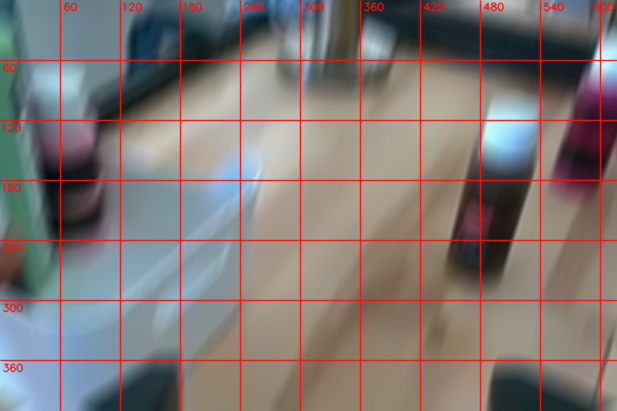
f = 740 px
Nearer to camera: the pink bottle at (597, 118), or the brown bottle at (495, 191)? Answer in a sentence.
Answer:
Measured from the camera, the closer of the pink bottle at (597, 118) and the brown bottle at (495, 191) is the brown bottle.
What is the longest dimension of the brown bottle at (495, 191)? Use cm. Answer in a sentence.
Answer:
A ruler laid along the brown bottle at (495, 191) would read about 10.1 cm.
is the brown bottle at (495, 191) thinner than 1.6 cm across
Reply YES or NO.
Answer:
NO.
